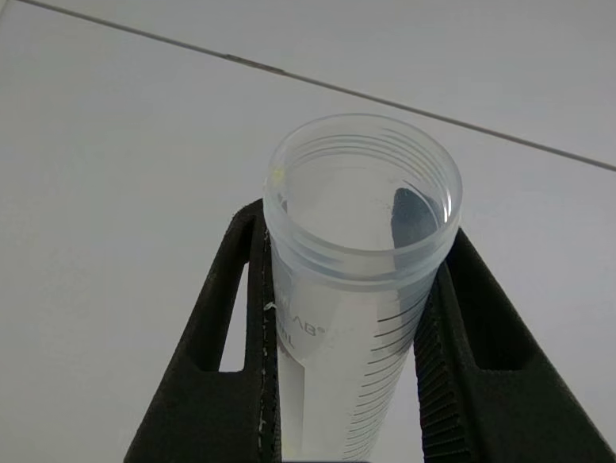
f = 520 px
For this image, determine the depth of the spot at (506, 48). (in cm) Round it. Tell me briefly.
Somewhere near 43 centimetres.

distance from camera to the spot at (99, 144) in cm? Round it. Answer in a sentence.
I'd estimate 33 centimetres.

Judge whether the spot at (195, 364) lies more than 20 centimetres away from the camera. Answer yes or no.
No.

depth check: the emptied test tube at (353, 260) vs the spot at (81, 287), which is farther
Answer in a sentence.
The spot at (81, 287) sits farther back.

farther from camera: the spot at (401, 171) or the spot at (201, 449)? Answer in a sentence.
The spot at (401, 171) is the farther one.

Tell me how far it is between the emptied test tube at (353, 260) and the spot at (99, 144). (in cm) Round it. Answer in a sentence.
I get 26 centimetres.

